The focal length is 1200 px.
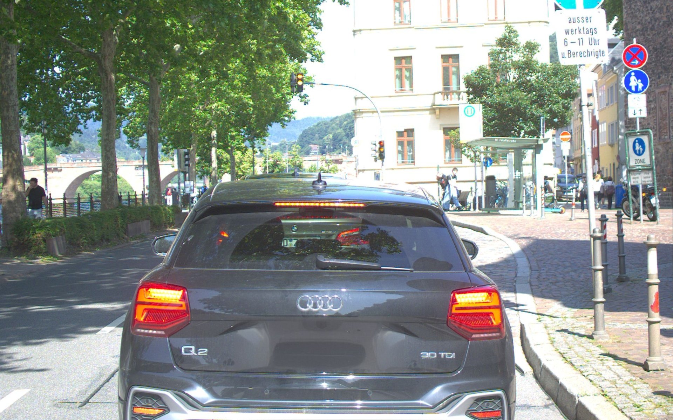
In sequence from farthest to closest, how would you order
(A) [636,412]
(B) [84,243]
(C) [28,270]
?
1. (B) [84,243]
2. (C) [28,270]
3. (A) [636,412]

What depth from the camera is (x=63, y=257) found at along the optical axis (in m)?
26.1

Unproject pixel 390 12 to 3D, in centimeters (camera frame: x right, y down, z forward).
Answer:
(322, -1105, 6899)

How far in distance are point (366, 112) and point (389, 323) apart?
6486 cm

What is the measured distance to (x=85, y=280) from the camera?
19725 mm

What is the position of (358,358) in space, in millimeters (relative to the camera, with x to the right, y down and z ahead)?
(102, 640, 5058)

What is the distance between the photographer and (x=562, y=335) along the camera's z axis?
33.4ft

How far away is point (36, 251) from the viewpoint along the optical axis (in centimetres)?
2688

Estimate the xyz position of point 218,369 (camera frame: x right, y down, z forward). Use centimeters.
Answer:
(-48, 67, 492)

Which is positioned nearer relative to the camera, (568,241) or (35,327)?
(35,327)

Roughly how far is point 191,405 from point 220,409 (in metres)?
0.12

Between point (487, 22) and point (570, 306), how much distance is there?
2224 inches

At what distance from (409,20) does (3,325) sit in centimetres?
5765

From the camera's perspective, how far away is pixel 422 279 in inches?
197

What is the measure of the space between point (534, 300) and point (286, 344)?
9.17 metres

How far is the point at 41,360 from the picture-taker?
10167 millimetres

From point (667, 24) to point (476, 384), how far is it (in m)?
49.4

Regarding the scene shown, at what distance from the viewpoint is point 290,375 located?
4826 mm

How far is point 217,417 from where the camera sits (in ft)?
16.1

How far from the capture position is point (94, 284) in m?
18.6

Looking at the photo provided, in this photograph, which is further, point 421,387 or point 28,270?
point 28,270

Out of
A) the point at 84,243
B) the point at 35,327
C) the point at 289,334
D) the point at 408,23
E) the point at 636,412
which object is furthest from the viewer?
the point at 408,23

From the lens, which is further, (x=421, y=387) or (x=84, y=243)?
(x=84, y=243)
